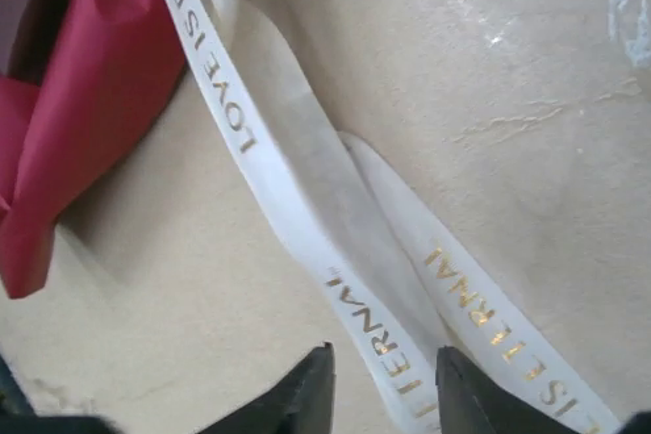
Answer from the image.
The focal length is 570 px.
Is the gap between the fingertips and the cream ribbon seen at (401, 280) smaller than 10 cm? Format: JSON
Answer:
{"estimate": true}
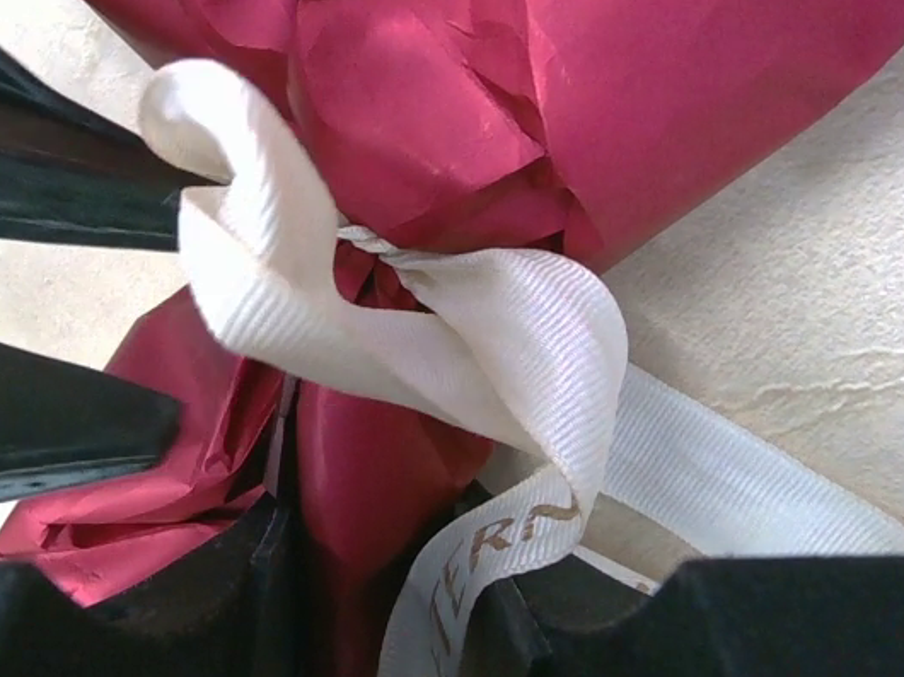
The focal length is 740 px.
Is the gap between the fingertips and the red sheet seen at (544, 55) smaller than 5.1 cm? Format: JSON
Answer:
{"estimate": false}
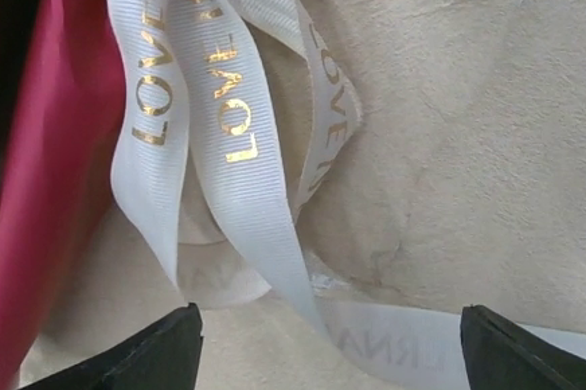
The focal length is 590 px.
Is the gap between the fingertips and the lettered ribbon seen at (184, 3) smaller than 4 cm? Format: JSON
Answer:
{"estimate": false}
